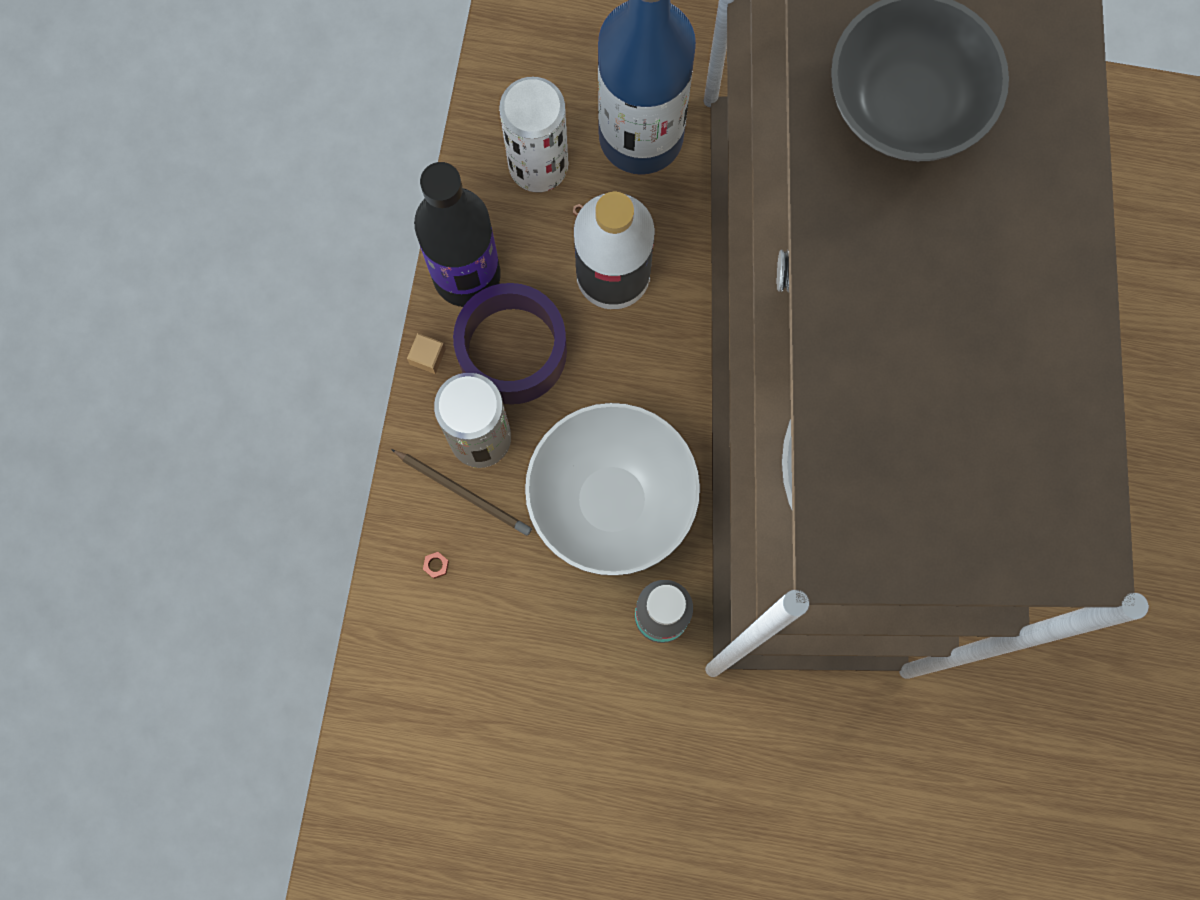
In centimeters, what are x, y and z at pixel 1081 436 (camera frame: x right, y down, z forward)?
(23.5, -0.7, 78.1)

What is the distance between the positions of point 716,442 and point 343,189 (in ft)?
3.960

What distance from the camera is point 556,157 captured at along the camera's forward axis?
1.353 meters

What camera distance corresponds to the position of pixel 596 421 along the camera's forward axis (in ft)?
4.412

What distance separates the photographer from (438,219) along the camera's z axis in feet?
4.001

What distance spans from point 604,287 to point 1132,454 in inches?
18.71

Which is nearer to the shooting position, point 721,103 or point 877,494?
point 877,494

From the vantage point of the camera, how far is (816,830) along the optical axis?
4.318 ft

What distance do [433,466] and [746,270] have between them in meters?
0.342

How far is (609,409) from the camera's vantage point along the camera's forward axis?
4.356 feet

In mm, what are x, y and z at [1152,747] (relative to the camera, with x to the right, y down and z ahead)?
(458, 246, 1328)

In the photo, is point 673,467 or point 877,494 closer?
point 877,494

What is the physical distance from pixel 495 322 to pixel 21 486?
1197mm

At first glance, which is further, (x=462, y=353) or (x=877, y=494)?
(x=462, y=353)

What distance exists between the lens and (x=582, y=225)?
1.281 meters

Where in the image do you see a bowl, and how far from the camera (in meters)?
[612,489], 1.366 meters

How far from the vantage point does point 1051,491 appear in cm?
77.6

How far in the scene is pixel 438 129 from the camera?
2422mm
